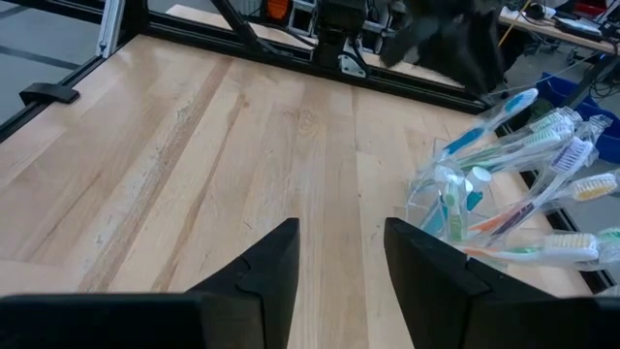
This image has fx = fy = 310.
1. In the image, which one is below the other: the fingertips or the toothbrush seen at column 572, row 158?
In the image, the fingertips are below the toothbrush seen at column 572, row 158.
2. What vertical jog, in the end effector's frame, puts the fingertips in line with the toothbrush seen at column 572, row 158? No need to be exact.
Go 2 cm down.
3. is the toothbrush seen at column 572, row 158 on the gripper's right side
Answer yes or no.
Yes
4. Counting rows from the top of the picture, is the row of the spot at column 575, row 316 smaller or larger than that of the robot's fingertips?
The row number is larger for the spot at column 575, row 316.
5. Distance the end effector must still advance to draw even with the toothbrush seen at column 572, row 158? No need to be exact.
Estimated 16 cm.
